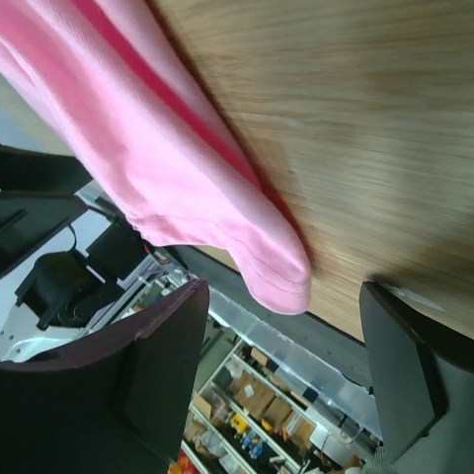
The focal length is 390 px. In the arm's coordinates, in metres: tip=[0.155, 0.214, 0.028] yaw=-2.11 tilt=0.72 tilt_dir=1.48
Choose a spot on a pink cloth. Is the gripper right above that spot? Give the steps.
Pink cloth: at (94, 64)
Where the gripper would land: (317, 242)
Gap right in the picture ≈ -0.071 m
Gap up in the picture ≈ 0.062 m
Picture right, in the arm's axes = (cos(yaw), sin(yaw)) = (cos(-2.11), sin(-2.11)) = (-0.513, -0.858)
Picture up, in the arm's axes = (-sin(yaw), cos(yaw)) = (0.858, -0.513)
Move = gap right * picture right + gap up * picture up = -0.071 * (-0.513, -0.858) + 0.062 * (0.858, -0.513) = (0.090, 0.029) m
Target = tip + move = (0.155, 0.214) + (0.090, 0.029) = (0.245, 0.243) m
Distance to move = sqrt(0.090^2 + 0.029^2) = 0.095 m
Lined up (within 0.02 m)? 0.095 >= 0.02, so no
